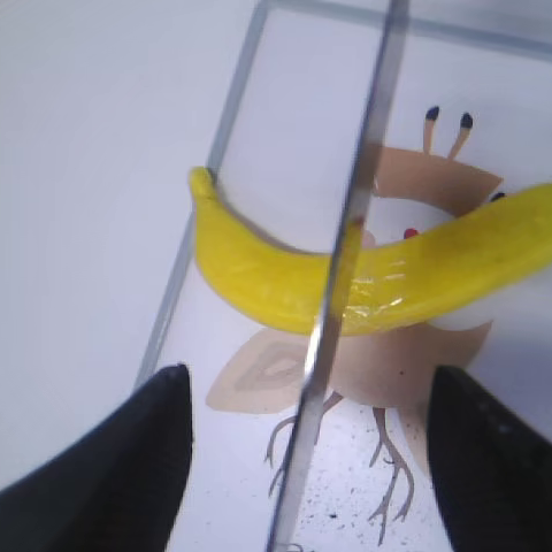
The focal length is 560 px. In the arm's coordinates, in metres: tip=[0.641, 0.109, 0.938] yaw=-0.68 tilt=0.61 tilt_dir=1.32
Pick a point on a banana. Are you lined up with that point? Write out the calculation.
Banana: at (412, 281)
Spot straight below the gripper: (391, 389)
Error right in the image: about 0.013 m
Error up in the image: about 0.044 m
Image right, in the arm's axes = (cos(yaw), sin(yaw)) = (cos(-0.68), sin(-0.68)) = (0.778, -0.629)
Image up, in the arm's axes = (-sin(yaw), cos(yaw)) = (0.629, 0.778)
Move = error right * image right + error up * image up = 0.013 * (0.778, -0.629) + 0.044 * (0.629, 0.778) = (0.038, 0.026) m
Target = tip + move = (0.641, 0.109) + (0.038, 0.026) = (0.679, 0.135) m
Distance to move = sqrt(0.038^2 + 0.026^2) = 0.046 m
Lined up (within 0.02 m)? 0.046 >= 0.02, so no
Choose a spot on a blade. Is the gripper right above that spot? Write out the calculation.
Blade: at (322, 345)
Spot straight below the gripper: (391, 389)
Error right in the image: about -0.030 m
Error up in the image: about 0.018 m
Image right, in the arm's axes = (cos(yaw), sin(yaw)) = (cos(-0.68), sin(-0.68)) = (0.778, -0.629)
Image up, in the arm's axes = (-sin(yaw), cos(yaw)) = (0.629, 0.778)
Move = error right * image right + error up * image up = -0.030 * (0.778, -0.629) + 0.018 * (0.629, 0.778) = (-0.012, 0.033) m
Target = tip + move = (0.641, 0.109) + (-0.012, 0.033) = (0.629, 0.142) m
Distance to move = sqrt((-0.012)^2 + 0.033^2) = 0.035 m
Lined up (within 0.02 m)? 0.035 >= 0.02, so no
